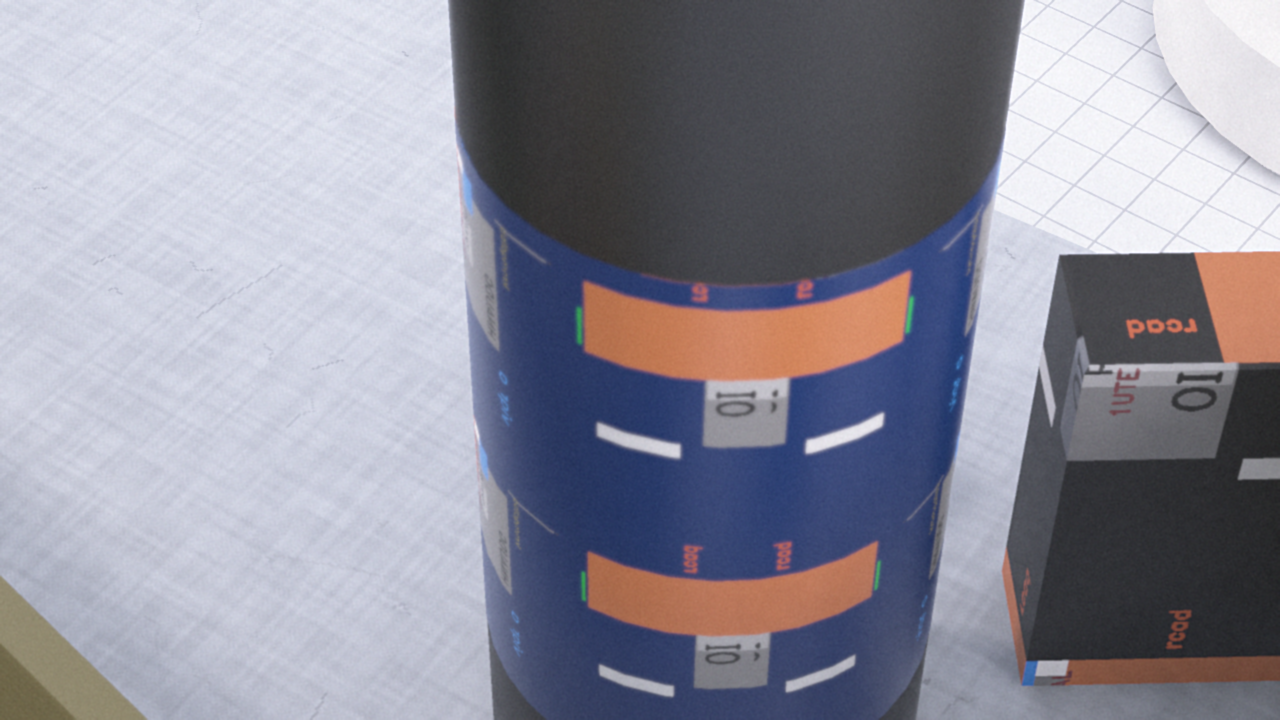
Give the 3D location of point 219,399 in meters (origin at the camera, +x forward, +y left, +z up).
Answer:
(0.498, 0.087, -0.008)

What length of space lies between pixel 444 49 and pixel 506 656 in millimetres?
220

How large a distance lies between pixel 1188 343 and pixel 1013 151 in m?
0.170

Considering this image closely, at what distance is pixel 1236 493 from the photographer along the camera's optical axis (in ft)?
1.345

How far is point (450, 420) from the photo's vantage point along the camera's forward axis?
1.622 ft

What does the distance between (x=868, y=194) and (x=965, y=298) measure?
0.040 meters

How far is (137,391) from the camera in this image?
0.499m

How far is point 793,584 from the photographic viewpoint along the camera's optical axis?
35.4cm

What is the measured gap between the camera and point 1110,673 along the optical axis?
446 millimetres

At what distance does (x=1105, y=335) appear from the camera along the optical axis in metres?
0.392

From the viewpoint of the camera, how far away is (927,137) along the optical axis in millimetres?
300

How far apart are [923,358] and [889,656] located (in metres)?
0.069

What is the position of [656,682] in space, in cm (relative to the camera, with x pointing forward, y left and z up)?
(37.0, -0.3, -4.9)

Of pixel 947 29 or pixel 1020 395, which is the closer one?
pixel 947 29

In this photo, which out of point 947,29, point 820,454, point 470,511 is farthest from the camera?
point 470,511

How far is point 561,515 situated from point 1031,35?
27.4cm

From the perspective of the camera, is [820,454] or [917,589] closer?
[820,454]

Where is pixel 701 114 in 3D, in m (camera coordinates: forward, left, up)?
(0.288, -0.007, 0.029)

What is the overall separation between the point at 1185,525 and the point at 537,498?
0.125 meters

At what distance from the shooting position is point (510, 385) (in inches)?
13.52

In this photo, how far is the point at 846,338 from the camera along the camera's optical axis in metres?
0.319

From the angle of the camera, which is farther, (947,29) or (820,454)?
(820,454)

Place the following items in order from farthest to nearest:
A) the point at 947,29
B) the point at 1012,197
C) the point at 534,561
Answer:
the point at 1012,197, the point at 534,561, the point at 947,29
